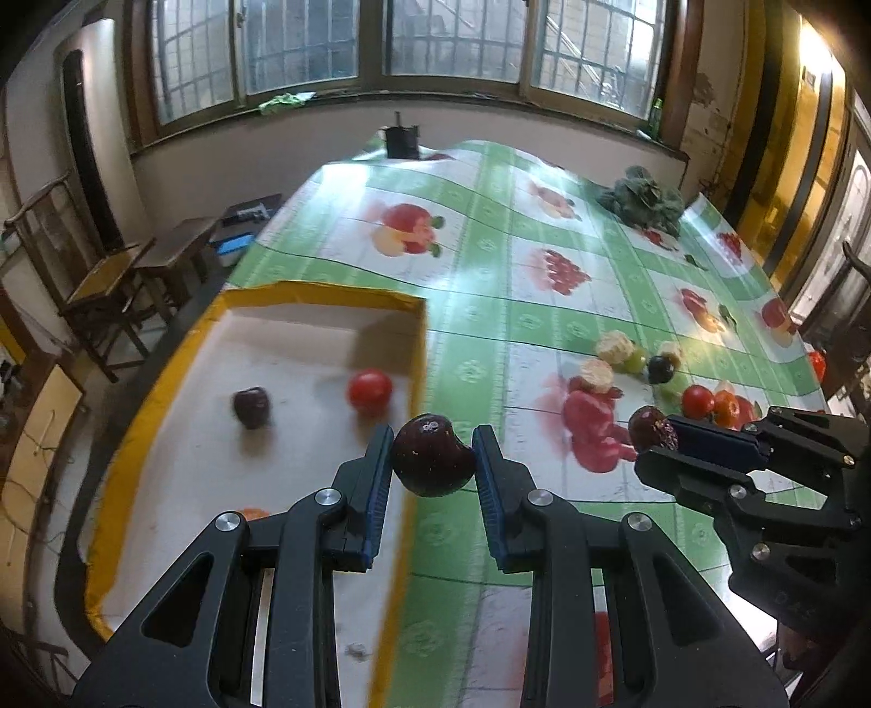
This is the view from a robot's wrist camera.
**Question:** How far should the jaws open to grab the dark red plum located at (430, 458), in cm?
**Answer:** 2.5

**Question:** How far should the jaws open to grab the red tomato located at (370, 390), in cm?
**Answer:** 2.9

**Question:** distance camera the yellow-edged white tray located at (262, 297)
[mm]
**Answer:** 261

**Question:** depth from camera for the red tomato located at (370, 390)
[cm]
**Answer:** 21.6

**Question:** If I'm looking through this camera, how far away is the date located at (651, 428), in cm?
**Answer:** 11.7

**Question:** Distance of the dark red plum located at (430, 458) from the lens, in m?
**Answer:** 0.106

